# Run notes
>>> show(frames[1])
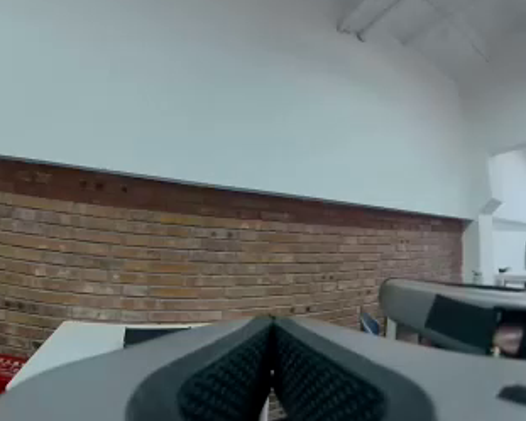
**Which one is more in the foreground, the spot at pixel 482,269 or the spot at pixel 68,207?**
spot at pixel 68,207

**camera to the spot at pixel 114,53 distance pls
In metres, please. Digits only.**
1.00

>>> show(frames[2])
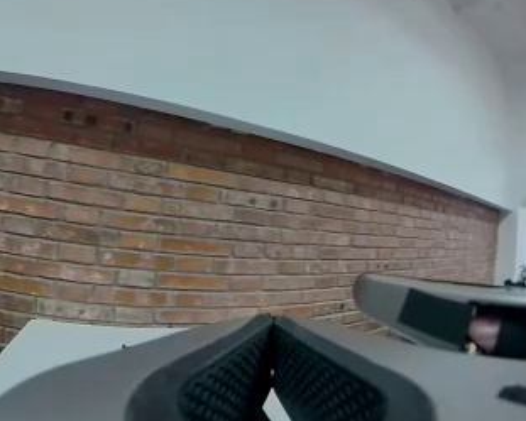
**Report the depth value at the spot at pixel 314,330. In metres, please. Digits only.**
0.10

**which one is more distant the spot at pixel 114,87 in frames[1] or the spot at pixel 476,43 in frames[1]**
spot at pixel 476,43 in frames[1]

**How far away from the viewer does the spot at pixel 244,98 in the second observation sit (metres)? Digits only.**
0.74

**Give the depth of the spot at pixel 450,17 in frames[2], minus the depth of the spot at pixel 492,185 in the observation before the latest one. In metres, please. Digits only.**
-0.67

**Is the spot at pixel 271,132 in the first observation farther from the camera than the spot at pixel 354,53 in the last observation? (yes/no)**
Yes

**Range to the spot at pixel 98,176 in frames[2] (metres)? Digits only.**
0.70

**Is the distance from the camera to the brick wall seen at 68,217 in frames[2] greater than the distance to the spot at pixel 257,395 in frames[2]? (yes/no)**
Yes

